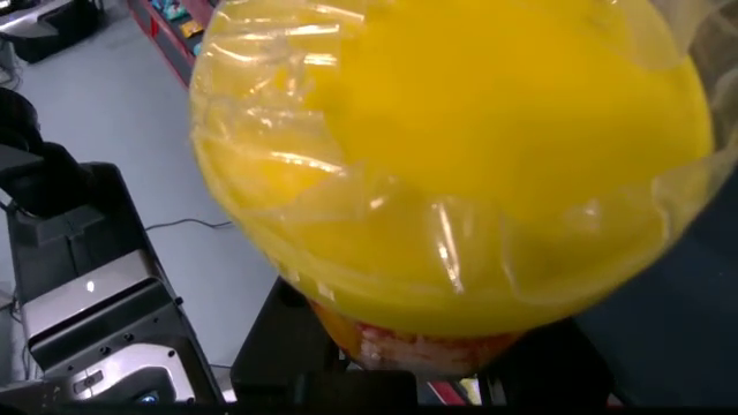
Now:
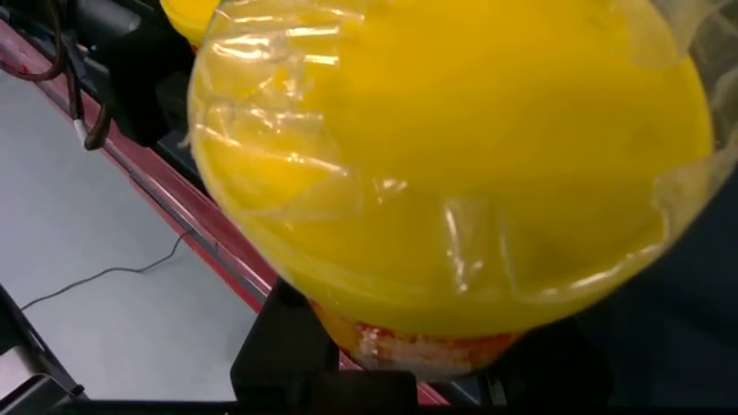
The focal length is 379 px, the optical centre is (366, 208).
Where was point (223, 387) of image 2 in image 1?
hidden
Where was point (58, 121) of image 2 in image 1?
[171, 80]
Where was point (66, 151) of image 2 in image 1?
[172, 107]
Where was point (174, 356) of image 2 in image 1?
[229, 311]
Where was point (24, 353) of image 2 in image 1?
[144, 257]
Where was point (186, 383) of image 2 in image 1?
[235, 338]
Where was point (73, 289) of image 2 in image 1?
[154, 230]
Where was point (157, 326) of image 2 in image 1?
[219, 280]
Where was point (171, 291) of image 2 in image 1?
[237, 250]
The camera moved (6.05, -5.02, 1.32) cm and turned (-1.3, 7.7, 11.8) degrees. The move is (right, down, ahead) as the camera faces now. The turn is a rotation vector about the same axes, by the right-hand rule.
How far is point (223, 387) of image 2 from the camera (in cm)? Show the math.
Same point in image 1: hidden, so can't triangulate
Depth by eye ≈ 113.8 cm
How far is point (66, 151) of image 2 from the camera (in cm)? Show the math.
Same point in image 1: (172, 107)
Lens distortion: small
Corrected for the turn = (172, 107) rotated by (1.3, -7.7, -11.8) degrees = (82, 140)
Shift in x = 82 - 66 = 16 px
Pixels from centre = 82 - 366 = -284 px
Depth = (focal length · move right - pixels from centre · move ahead) / shift = (379 · 6.05 - (-284) · 1.32) / 16 = (2292.95 - (-374.88)) / 16 = 2667.83 / 16 = 166.7 cm
